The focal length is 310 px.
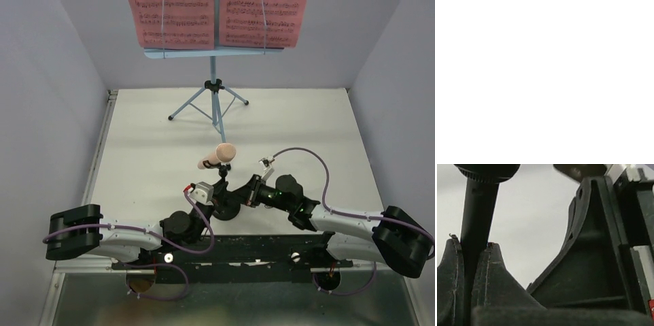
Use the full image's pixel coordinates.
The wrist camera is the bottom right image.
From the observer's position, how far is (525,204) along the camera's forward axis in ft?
1.64

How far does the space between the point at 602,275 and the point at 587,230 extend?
0.087 ft

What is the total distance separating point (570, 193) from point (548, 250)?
157mm

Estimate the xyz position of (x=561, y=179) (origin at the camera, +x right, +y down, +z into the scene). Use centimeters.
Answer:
(3.0, -12.5, 58.4)

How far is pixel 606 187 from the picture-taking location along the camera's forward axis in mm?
197

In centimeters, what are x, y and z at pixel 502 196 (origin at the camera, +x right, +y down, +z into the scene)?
(-7.0, -8.0, 49.6)

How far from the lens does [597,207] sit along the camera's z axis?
0.19 m

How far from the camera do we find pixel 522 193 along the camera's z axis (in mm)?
517

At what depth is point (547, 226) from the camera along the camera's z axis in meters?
0.48

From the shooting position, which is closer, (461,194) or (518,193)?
(461,194)

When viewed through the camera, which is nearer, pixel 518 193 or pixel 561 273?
pixel 561 273

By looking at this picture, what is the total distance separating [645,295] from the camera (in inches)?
6.71

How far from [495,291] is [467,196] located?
0.04m

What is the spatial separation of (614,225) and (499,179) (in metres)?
0.11

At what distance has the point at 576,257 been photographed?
7.24 inches

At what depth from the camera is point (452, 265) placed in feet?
0.35

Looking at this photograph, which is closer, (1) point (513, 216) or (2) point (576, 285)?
(2) point (576, 285)
